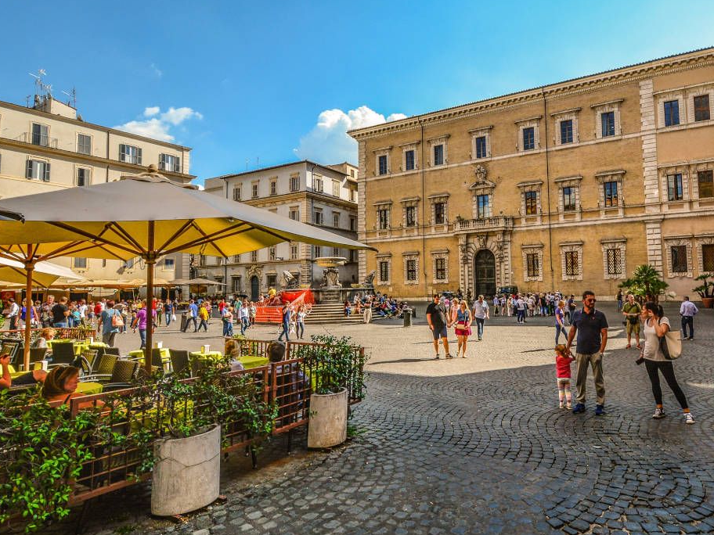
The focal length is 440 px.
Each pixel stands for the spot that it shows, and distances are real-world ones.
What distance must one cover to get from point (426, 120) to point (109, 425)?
1561 inches

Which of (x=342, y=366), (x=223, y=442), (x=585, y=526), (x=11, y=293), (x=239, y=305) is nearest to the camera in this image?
(x=585, y=526)

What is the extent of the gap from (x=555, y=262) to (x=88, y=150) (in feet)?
132

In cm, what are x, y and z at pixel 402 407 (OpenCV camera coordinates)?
(74, 227, 716)

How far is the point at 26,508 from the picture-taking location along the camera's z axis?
312 centimetres

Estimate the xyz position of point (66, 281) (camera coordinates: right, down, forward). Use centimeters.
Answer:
(-1607, 80, 2432)

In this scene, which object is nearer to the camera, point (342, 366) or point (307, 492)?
point (307, 492)

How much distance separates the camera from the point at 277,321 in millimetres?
26968

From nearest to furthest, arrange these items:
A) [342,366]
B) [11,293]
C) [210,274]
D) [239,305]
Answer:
1. [342,366]
2. [239,305]
3. [11,293]
4. [210,274]

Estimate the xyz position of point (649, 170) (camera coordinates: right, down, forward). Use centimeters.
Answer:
(2044, -681, 3092)

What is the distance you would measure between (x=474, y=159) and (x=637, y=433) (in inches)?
1350

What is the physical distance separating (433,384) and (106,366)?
19.7 feet

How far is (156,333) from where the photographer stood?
21846 mm

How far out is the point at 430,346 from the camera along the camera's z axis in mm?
15001

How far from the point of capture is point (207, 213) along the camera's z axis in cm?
406

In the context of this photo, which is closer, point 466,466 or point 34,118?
point 466,466

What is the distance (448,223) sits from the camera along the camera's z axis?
3824 centimetres

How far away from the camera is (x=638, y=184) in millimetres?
31292

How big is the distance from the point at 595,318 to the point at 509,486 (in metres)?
3.54

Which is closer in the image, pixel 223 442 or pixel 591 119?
pixel 223 442

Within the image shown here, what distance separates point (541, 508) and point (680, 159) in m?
34.5

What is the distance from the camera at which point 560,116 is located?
3398cm

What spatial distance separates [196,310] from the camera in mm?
22529
